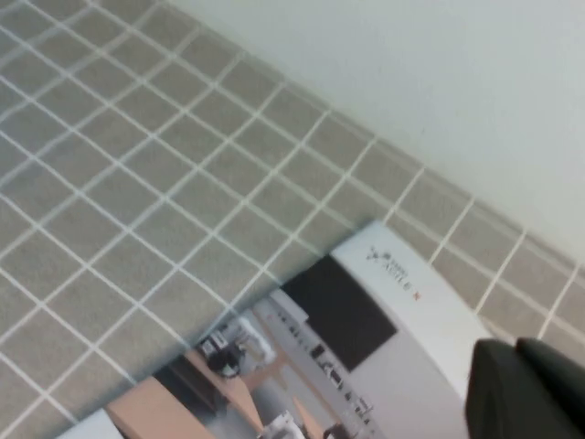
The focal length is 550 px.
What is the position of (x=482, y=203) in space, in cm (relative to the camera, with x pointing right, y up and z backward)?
(16.3, 2.4, -47.6)

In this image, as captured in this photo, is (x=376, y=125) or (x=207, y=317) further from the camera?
(x=376, y=125)

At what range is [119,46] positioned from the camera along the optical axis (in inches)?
20.22

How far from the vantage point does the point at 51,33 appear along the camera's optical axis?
1.673 feet

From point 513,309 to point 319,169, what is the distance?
188mm

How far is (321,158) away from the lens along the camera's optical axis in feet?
1.56

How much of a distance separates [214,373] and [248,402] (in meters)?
0.03

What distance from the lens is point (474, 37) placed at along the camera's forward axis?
38.6cm

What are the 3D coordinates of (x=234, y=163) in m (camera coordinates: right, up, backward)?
(-0.047, 0.057, -0.461)

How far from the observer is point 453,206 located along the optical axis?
18.46 inches

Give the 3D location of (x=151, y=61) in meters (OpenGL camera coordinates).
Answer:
(-0.127, 0.155, -0.510)

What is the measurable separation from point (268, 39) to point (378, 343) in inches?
11.62

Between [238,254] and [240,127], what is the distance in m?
0.13

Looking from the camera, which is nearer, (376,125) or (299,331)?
(299,331)

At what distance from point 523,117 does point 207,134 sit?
0.814 ft

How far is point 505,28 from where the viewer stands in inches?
14.52

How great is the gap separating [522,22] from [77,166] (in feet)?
1.10

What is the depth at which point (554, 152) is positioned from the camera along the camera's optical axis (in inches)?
15.99

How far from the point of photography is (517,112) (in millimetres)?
404

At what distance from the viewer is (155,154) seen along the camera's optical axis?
0.45m

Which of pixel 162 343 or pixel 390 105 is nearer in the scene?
pixel 162 343
